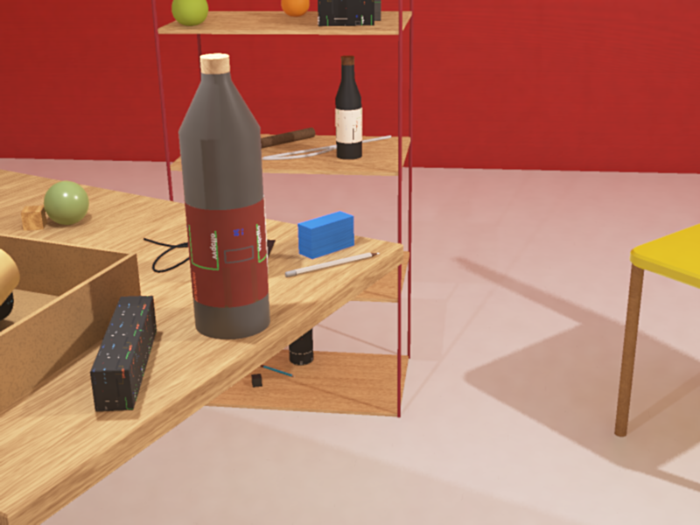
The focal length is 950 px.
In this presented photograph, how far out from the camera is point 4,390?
0.939 m

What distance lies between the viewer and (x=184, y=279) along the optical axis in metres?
1.241

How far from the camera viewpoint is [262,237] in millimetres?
1060

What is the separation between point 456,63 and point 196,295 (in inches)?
127.47

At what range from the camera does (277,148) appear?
2.290m

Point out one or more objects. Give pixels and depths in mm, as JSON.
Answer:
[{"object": "pencil", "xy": [329, 264], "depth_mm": 1266}, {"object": "bottle", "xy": [224, 207], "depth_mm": 1017}]

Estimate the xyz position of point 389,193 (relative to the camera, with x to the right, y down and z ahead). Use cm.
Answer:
(16.6, -28.7, 396.4)

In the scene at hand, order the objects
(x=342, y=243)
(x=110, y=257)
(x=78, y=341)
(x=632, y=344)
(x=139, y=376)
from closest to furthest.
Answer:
1. (x=139, y=376)
2. (x=78, y=341)
3. (x=110, y=257)
4. (x=342, y=243)
5. (x=632, y=344)

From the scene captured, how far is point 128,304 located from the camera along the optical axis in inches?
41.67

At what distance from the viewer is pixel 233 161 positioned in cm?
100.1

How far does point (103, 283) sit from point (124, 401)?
189 millimetres

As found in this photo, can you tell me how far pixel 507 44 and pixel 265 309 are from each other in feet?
10.568

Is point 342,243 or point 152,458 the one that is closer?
point 342,243

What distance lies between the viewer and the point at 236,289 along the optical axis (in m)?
1.054

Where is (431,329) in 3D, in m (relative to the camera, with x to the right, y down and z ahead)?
(0.238, 0.195, 2.764)

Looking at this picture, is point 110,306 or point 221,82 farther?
point 110,306

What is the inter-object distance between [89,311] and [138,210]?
18.74 inches

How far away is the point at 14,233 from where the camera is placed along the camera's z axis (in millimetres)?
1417
